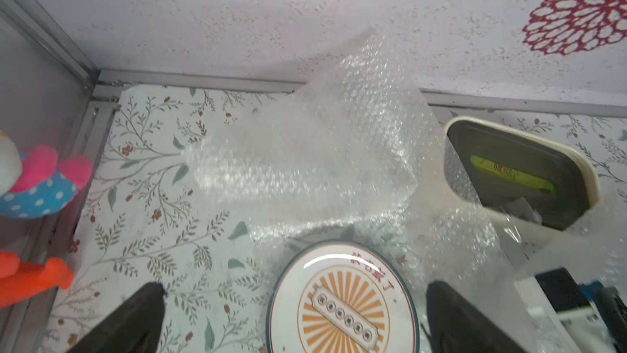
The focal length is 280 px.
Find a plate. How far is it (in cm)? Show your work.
Pixel: (341, 319)
Endpoints: (267, 314), (416, 314)
Size in pixels = 416 − 267 = 149 px
Actual size ≈ 18.1 cm
Distance = focal length × actual size / size in pixels = 280 × 18.1 / 149 = 34.0 cm
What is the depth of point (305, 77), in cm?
45.5
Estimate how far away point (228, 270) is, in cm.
35.7
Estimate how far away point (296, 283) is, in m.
0.35
